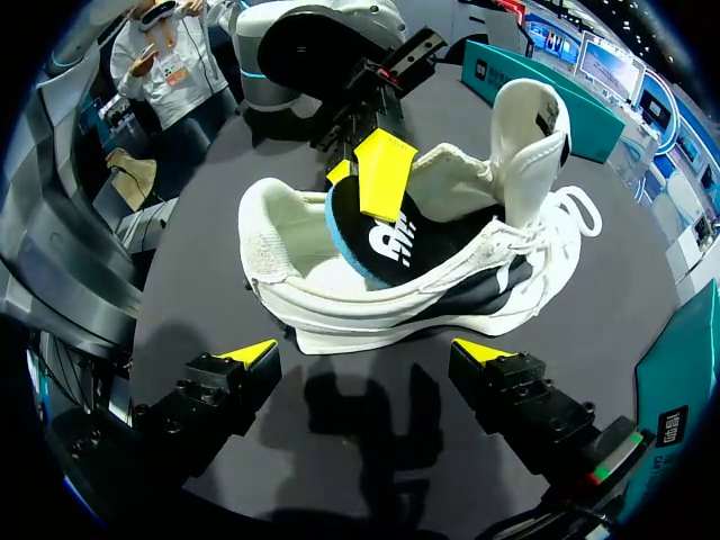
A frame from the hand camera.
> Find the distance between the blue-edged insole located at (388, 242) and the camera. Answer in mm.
About 111 millimeters.
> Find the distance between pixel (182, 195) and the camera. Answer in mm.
About 287 millimeters.
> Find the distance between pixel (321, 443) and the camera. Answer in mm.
About 136 millimeters.
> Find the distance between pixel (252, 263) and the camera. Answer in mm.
About 100 millimeters.
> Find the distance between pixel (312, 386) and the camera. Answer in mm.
About 161 millimeters.
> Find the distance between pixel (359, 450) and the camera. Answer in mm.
About 134 millimeters.
